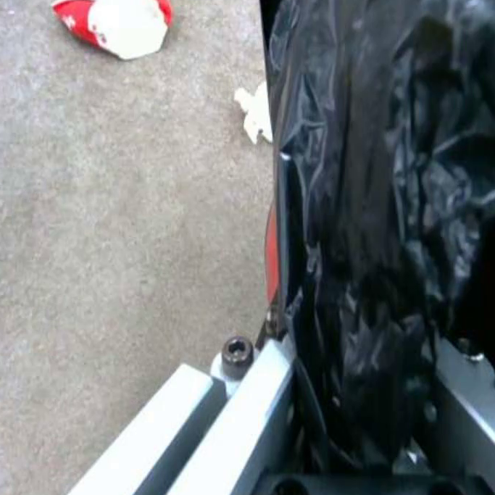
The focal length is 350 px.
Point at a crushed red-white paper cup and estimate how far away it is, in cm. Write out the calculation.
Pixel: (127, 20)
Edges: (74, 34), (171, 9)
Size in the image = sqrt((171 - 74)^2 + (34 - 9)^2) = 100 px
Real size ≈ 14.2 cm
Depth = focal length * real size / size in the image = 350 * 14.2 / 100 = 49.7 cm
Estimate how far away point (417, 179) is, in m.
0.064
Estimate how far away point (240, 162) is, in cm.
50.8
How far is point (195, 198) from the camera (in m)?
0.464
